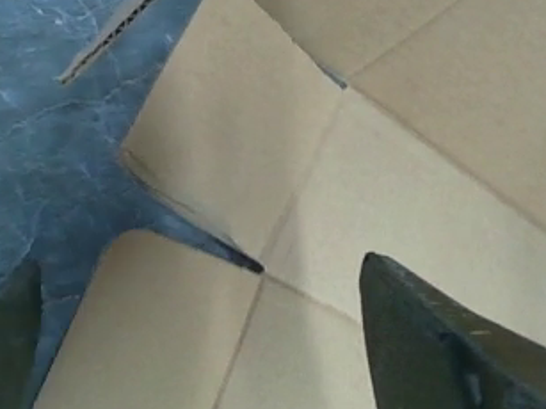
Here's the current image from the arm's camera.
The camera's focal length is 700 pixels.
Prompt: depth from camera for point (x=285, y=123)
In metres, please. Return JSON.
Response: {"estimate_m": 0.211}

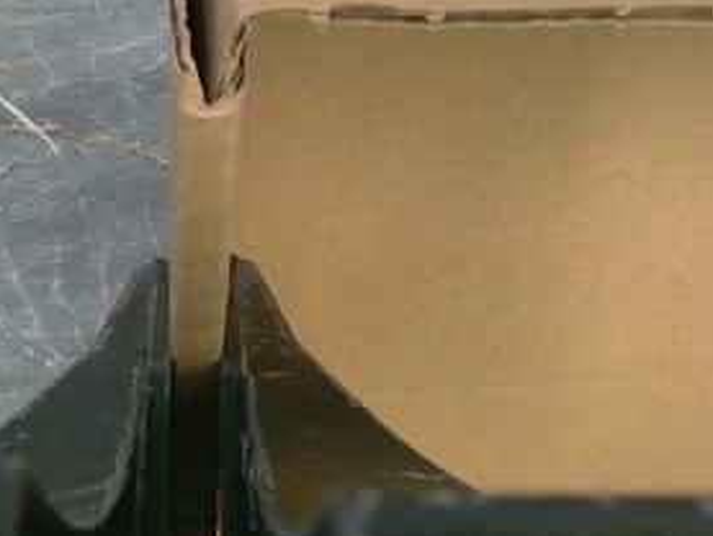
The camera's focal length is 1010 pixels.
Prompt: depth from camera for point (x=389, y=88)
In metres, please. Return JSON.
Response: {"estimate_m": 0.165}

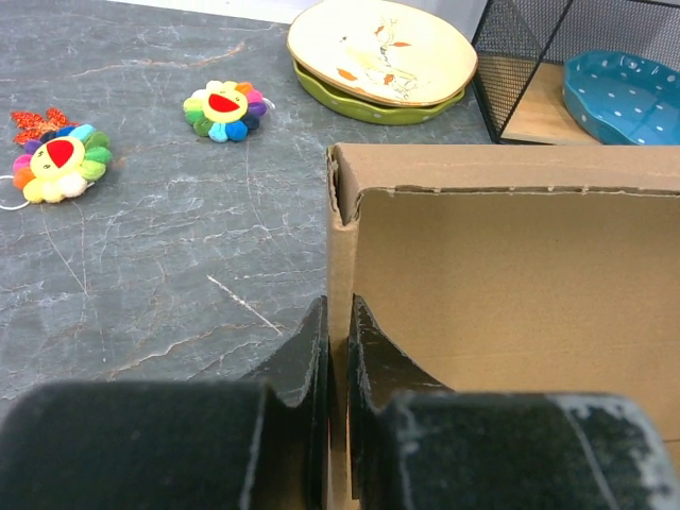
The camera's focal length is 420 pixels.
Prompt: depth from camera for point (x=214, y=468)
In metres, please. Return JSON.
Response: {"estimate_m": 0.030}

